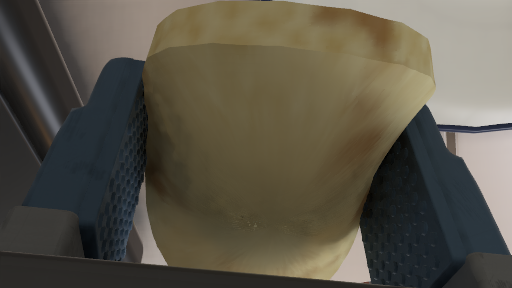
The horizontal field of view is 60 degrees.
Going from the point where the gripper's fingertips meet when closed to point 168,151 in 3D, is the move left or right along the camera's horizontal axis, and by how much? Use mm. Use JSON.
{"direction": "left", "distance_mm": 23}

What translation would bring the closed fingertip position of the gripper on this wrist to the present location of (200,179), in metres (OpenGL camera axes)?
(-0.015, -0.013, 0.030)

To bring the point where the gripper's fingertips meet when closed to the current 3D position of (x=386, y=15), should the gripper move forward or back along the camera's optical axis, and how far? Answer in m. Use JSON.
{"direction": "forward", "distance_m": 0.054}

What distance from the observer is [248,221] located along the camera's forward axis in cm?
10.2

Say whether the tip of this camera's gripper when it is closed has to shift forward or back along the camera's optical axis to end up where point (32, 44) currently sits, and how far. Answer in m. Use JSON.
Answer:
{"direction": "forward", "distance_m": 0.038}

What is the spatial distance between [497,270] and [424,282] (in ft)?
0.053

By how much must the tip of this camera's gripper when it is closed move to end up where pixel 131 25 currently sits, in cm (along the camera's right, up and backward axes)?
(-5.8, 4.9, -6.8)

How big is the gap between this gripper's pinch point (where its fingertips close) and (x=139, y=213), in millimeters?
188

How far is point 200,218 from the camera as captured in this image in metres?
0.110

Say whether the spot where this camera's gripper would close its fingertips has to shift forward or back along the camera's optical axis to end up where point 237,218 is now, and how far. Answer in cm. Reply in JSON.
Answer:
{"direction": "back", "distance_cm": 2.9}

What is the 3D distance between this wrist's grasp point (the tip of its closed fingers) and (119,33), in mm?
106

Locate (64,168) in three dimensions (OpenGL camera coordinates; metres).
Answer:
(-0.036, -0.005, -0.084)

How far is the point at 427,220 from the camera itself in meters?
0.096

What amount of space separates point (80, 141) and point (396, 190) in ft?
0.251

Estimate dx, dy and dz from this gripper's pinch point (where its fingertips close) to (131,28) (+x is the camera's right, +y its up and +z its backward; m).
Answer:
(-0.058, 0.048, -0.069)

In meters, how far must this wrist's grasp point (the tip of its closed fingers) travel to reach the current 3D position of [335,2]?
0.075

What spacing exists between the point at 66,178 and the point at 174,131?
26 mm

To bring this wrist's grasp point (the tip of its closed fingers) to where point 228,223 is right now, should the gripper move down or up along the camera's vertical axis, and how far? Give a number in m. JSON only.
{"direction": "down", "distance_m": 0.023}

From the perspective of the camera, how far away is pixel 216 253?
115mm

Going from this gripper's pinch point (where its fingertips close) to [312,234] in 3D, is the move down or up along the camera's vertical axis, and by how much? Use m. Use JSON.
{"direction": "down", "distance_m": 0.027}
